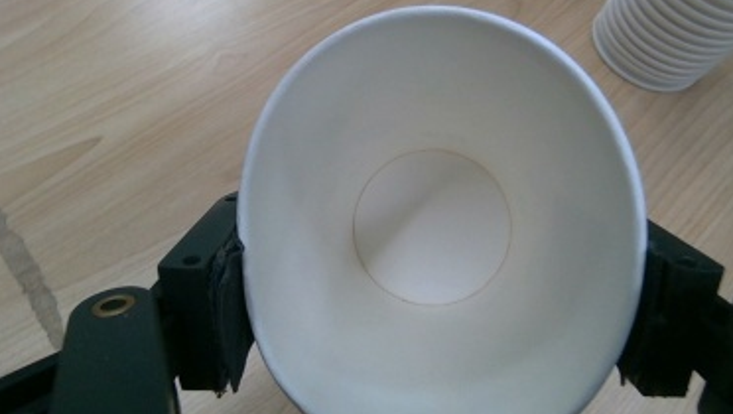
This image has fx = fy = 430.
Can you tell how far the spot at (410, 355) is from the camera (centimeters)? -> 9.5 cm, roughly.
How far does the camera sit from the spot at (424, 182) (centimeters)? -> Looks like 12.1 cm.
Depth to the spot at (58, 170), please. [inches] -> Approximately 7.6 in.
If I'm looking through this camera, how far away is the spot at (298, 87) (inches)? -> Maybe 3.3 in.
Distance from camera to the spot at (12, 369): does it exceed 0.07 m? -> yes
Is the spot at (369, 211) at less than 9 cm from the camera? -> no
